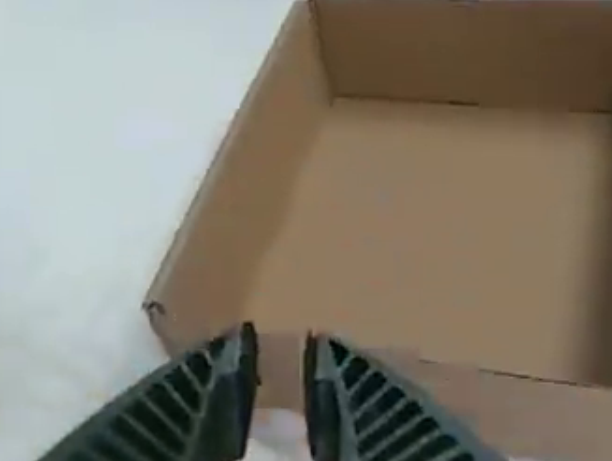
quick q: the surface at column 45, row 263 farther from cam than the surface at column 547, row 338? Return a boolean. True
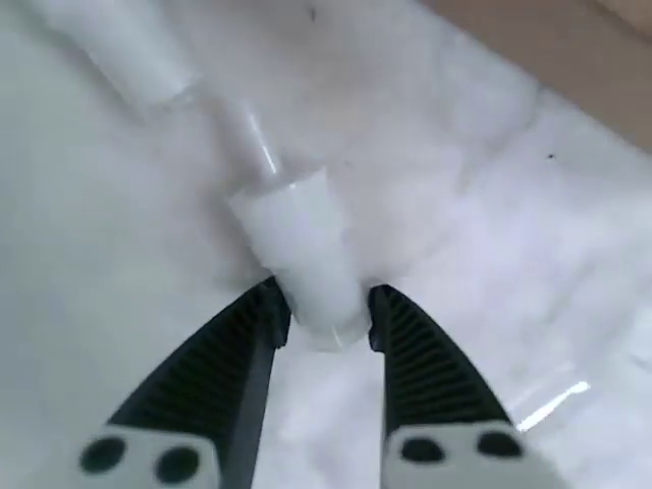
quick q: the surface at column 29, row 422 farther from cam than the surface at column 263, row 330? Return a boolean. True
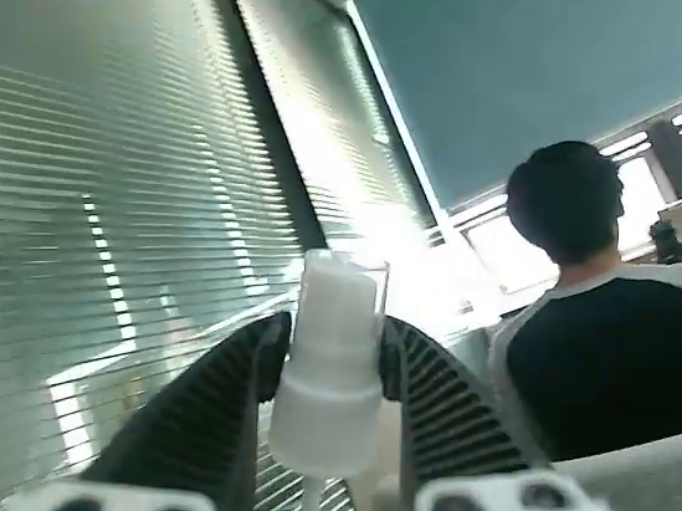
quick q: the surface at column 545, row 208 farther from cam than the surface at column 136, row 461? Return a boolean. True
